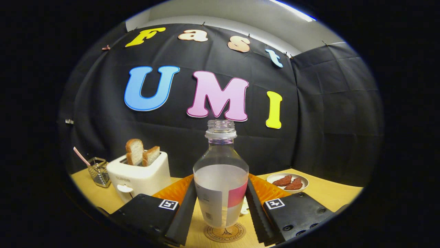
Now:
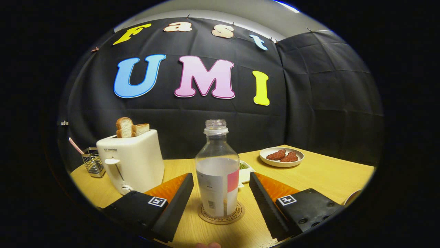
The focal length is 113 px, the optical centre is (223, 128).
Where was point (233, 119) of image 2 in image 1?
[244, 143]
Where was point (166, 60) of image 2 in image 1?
[179, 74]
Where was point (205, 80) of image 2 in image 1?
[218, 100]
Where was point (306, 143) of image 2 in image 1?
[312, 167]
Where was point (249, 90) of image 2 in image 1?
[262, 112]
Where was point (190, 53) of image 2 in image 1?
[205, 68]
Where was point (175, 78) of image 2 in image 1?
[189, 95]
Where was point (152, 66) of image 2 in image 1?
[165, 79]
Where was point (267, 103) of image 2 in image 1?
[279, 126]
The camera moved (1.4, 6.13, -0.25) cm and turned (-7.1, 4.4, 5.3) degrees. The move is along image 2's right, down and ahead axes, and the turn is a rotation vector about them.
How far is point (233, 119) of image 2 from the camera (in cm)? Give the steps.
Match in image 1: (244, 143)
Lens distortion: small
Without the rotation = (244, 143) rotated by (7.1, -4.4, -5.3) degrees = (236, 127)
Disparity in y = 127 − 119 = 8 px, too small to triangulate
Depth by eye ≈ 64.9 cm
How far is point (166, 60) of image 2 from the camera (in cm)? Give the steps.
Match in image 1: (179, 74)
Lens distortion: too large to triangulate
Depth by eye ≈ 44.1 cm
